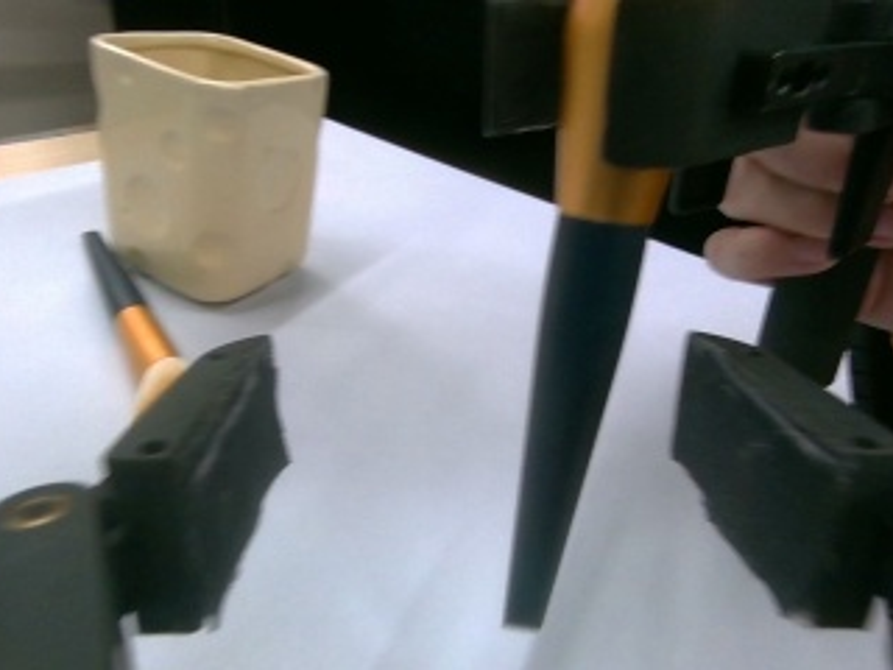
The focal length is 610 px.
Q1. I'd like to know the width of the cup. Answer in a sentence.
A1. My estimate is 0.10 m.

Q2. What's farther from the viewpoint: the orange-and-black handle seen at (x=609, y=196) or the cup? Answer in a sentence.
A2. The cup is deeper.

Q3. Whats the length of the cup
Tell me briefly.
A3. Looks like 0.14 m.

